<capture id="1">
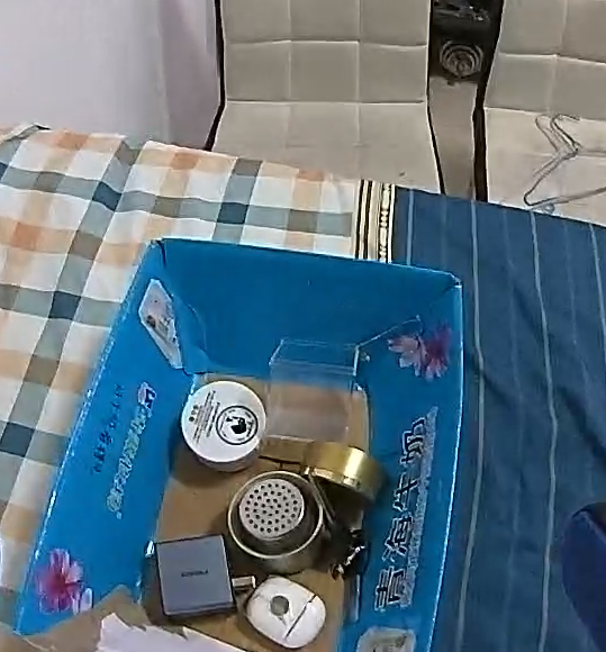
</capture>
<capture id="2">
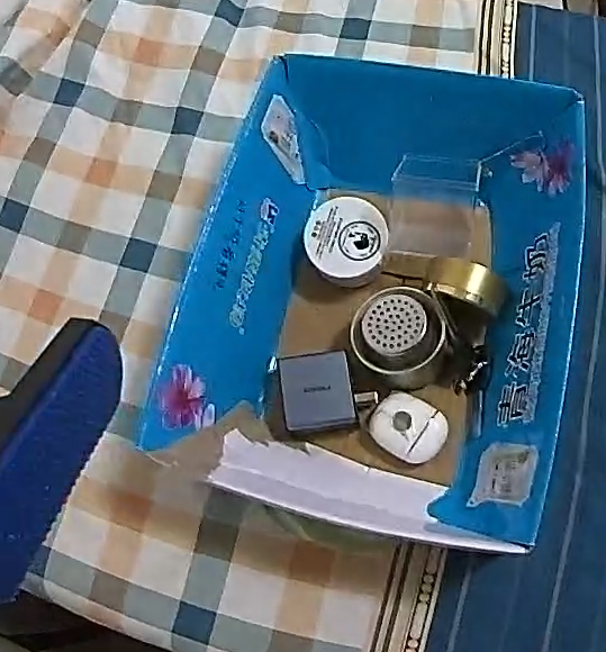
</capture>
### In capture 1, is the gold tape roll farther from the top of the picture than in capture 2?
Yes

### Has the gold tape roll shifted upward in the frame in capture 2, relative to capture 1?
Yes

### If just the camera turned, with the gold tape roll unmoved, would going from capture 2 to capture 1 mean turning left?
No

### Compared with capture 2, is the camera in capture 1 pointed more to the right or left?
Right

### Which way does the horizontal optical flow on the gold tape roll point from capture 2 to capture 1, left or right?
Left

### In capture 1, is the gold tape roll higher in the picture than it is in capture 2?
No

